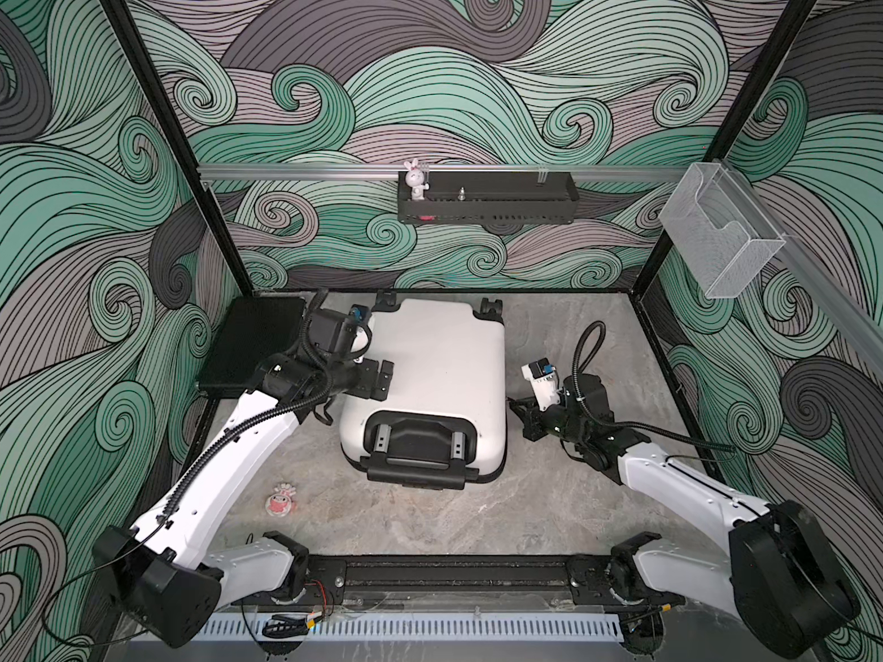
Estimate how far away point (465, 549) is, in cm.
79.0
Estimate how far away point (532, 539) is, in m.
0.799
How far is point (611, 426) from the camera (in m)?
0.660
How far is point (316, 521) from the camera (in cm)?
82.2
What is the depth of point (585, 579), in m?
0.743
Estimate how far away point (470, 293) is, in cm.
124.5
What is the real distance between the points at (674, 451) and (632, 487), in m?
0.417
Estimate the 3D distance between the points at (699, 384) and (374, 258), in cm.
90.7
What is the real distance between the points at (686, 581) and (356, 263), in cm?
104.2
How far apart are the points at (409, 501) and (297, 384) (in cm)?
47.3
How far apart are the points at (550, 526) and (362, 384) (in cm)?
48.8
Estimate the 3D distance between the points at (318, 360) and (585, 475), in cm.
65.1
